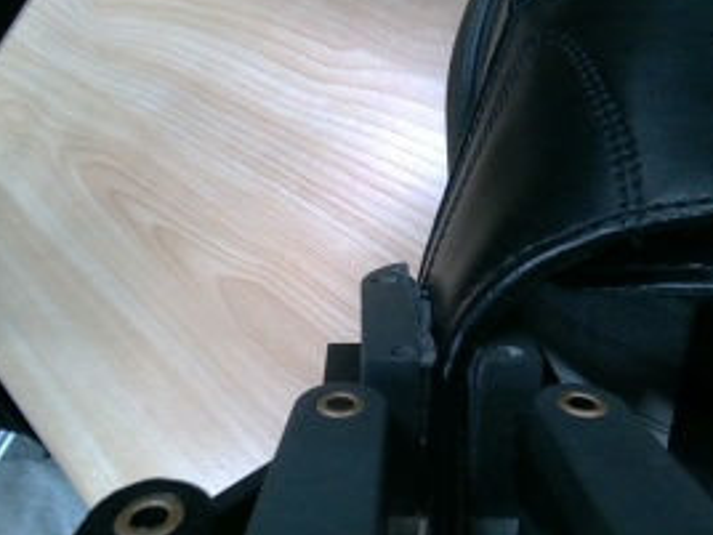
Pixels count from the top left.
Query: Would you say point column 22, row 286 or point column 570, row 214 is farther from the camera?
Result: My answer is point column 22, row 286.
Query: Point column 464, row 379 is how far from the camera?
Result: 8.3 centimeters or so.
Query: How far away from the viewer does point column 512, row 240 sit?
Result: Close to 8.3 centimeters.
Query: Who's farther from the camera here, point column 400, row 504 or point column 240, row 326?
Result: Point column 240, row 326 is further away.
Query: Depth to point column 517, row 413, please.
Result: Close to 7.7 centimeters.
